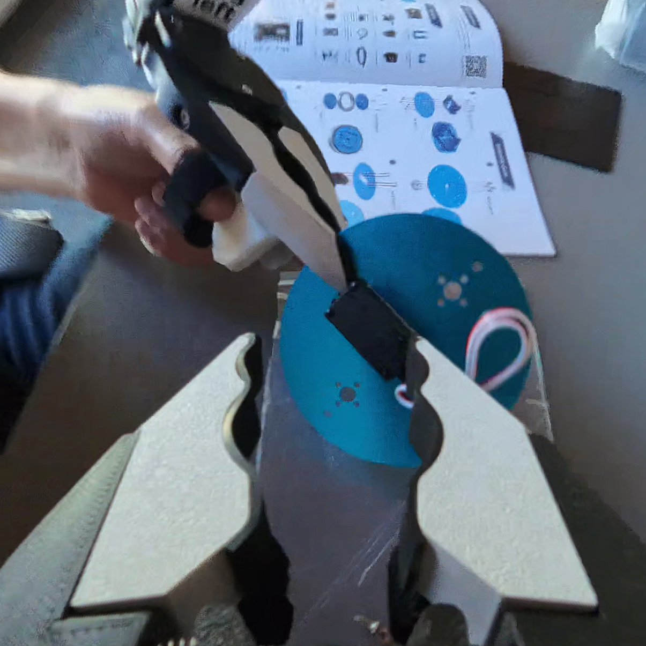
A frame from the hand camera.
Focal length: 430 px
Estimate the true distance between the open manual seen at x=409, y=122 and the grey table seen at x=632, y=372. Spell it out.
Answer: Twenty-eight centimetres
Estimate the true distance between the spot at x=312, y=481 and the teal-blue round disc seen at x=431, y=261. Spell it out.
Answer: Thirteen centimetres
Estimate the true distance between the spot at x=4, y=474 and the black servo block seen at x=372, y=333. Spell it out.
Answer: Twenty-one centimetres
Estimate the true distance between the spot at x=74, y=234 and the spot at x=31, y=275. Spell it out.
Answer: One hundred three centimetres
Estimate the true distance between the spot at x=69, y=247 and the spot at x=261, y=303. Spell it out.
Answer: Twenty-nine centimetres
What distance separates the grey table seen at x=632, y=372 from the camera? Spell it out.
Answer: Twenty-eight centimetres
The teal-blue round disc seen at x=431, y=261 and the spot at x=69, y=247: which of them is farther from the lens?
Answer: The spot at x=69, y=247
